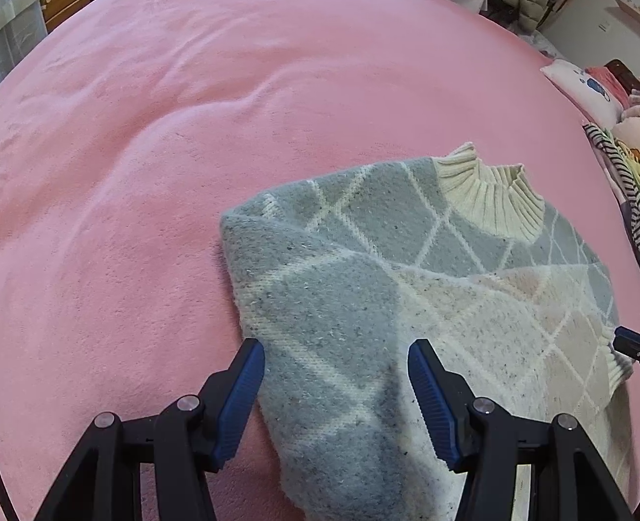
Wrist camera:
In the real scene, the pink bed seen at (138, 182) and the spot at pixel (279, 102) are separated by 13.2 cm, point to point.
The actual distance between the spot at pixel (385, 343) and the spot at pixel (189, 127) is close to 19.2 cm.
The pink bed seen at (138, 182) lies at roughly 16.0 cm from the camera.
Going straight from the spot at pixel (101, 93) to the spot at pixel (84, 336) covers 19.6 cm.
Taking the spot at pixel (340, 464) as the reference, the spot at pixel (279, 102) is farther away by 12.7 cm.
The spot at pixel (189, 127) sits 18.9 cm from the camera.
The camera sees the spot at pixel (385, 343) at a depth of 13.5 cm.
